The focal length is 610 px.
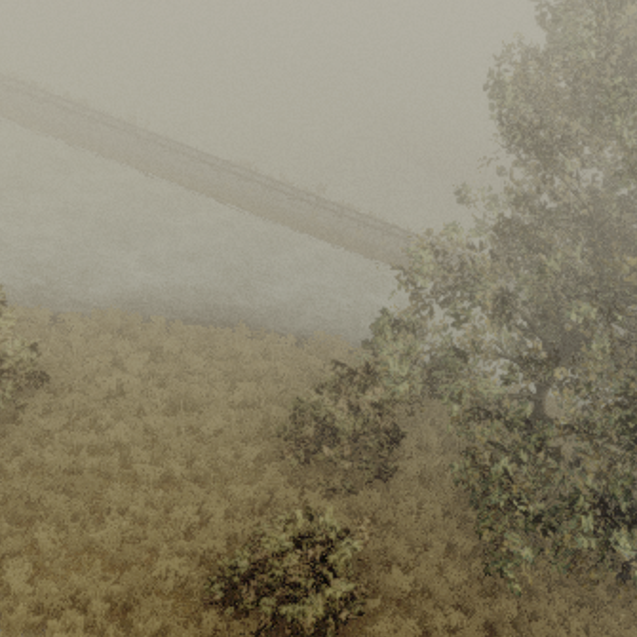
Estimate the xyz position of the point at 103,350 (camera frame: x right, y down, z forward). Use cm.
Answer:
(-573, 82, 1818)

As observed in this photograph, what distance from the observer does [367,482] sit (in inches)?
638

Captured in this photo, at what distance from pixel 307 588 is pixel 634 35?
39.3ft

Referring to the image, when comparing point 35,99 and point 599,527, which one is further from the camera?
point 35,99

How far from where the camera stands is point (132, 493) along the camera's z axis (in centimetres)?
1441

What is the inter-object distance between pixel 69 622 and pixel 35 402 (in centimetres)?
578

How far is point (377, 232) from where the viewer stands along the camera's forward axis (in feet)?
114

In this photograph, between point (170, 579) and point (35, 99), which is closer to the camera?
point (170, 579)

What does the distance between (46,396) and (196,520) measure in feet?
16.2

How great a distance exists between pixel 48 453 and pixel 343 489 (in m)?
6.59

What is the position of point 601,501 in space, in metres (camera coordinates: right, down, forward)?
(5.66, 3.63, 11.54)

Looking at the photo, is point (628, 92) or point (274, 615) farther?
point (274, 615)

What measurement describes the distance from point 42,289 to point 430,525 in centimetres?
1390

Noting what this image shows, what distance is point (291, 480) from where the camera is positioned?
16.2 metres

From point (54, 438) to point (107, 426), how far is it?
1147 millimetres

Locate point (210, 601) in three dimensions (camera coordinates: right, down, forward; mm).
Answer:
(-1860, 5161, 11996)

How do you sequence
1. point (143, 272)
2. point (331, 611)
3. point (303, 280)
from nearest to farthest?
point (331, 611) < point (143, 272) < point (303, 280)

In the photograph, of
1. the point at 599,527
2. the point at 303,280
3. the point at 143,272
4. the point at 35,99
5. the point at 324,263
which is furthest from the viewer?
the point at 35,99

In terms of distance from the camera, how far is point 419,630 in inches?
504

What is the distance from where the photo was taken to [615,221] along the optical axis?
14.3 metres

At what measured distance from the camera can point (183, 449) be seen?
15.9 metres

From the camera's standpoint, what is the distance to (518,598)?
1472 cm
